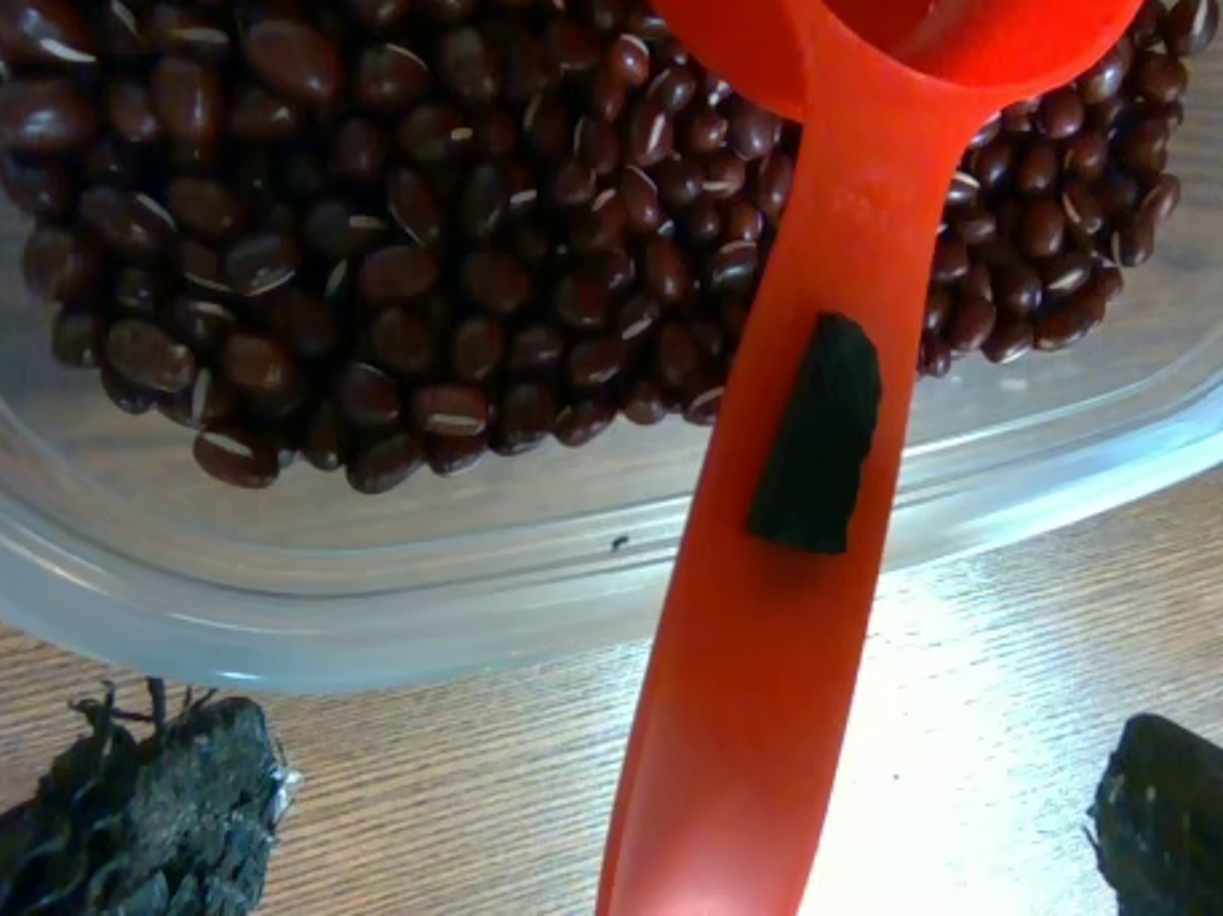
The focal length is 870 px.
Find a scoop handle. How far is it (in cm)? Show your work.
Pixel: (765, 620)
Edge pixels: (700, 478), (887, 522)
Size in the image = √((887 - 700)² + (522 - 478)²) = 192 px
Actual size ≈ 1.6 cm
Depth = focal length × actual size / size in the image = 870 × 1.6 / 192 = 7.2 cm
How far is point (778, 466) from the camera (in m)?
0.068
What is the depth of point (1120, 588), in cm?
20.9
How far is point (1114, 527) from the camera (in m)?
0.202
